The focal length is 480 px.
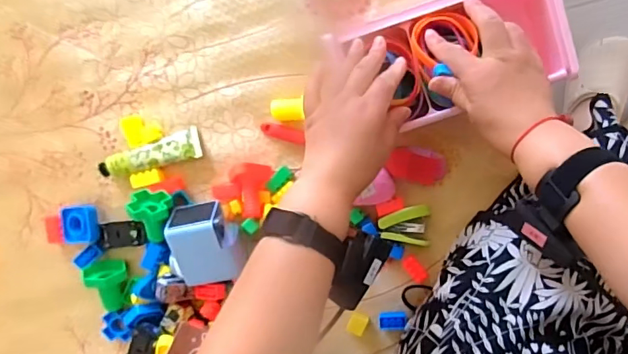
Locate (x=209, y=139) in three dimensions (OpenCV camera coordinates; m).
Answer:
(-0.115, -0.041, 0.606)

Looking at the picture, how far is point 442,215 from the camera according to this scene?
553mm

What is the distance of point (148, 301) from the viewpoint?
593 mm

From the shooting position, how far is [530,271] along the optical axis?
1.396ft

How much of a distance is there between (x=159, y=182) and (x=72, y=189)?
113 millimetres

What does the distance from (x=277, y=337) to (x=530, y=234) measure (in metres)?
0.228

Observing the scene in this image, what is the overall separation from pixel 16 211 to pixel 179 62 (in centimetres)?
26.3

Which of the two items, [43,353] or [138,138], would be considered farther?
[43,353]

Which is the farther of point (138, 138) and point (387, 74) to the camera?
point (138, 138)

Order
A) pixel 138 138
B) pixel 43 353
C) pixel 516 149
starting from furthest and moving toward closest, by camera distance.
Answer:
1. pixel 43 353
2. pixel 138 138
3. pixel 516 149

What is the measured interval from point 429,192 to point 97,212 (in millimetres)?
389

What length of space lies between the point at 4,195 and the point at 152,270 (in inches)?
7.81

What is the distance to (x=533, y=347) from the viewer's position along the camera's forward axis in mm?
403

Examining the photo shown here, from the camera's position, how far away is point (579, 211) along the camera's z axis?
335 millimetres

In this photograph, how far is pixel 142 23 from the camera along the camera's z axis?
0.612 m

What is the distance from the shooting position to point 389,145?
0.457 meters

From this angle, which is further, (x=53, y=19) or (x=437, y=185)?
(x=53, y=19)

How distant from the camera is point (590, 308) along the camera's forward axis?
0.399m

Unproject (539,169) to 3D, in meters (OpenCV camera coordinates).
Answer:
(0.182, -0.007, 0.365)

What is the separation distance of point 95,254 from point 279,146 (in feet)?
0.814

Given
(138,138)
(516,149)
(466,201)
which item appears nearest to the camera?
(516,149)

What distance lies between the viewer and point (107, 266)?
2.030 feet

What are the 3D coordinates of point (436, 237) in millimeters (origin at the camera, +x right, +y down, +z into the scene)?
(146, 71, 553)
